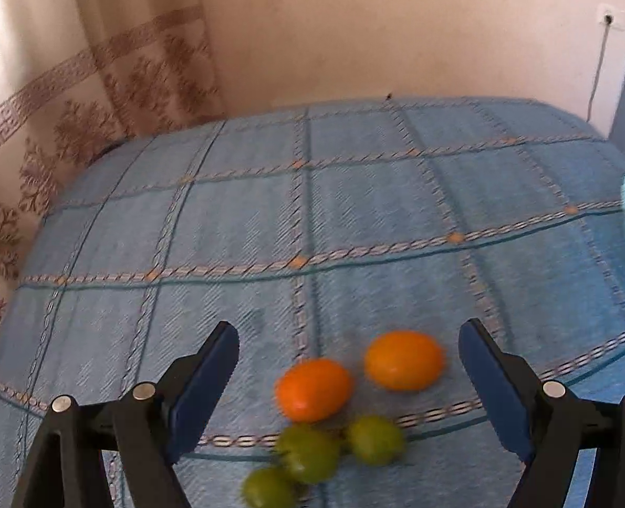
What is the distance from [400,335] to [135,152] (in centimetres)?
45.1

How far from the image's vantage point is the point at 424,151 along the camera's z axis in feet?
1.06

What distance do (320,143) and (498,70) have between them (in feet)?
3.19

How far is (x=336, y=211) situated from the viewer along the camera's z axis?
0.28 m

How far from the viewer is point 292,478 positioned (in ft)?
0.44

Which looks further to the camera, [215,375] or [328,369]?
[328,369]

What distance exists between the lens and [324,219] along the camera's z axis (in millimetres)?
271

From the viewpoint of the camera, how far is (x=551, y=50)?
762 mm

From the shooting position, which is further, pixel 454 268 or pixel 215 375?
pixel 454 268

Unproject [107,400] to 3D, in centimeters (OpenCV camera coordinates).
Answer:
(-15.0, 10.5, 18.1)

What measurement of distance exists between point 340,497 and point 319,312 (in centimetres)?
12.1

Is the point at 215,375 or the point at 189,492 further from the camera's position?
the point at 189,492

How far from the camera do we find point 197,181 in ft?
1.09

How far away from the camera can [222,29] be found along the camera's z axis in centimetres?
82.8

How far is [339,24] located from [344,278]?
93.5cm

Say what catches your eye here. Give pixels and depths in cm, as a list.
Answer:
- blue checked tablecloth (247,231): 27.2 cm

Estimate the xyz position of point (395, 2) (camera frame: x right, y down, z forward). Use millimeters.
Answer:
(234, -771, 748)

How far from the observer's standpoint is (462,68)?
88.9 centimetres
